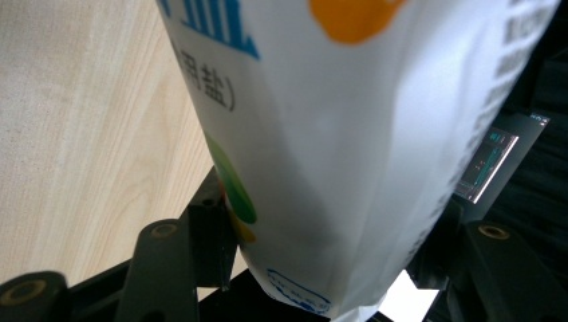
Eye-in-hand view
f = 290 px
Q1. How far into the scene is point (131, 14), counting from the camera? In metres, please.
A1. Around 0.157 metres

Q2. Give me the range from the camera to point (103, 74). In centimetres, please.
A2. Around 16.0 centimetres

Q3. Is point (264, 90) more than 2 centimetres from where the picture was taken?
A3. Yes

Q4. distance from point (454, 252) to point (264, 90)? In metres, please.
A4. Around 0.064 metres

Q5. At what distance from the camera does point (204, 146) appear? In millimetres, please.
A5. Around 266 millimetres

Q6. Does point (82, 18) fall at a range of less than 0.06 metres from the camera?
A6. No

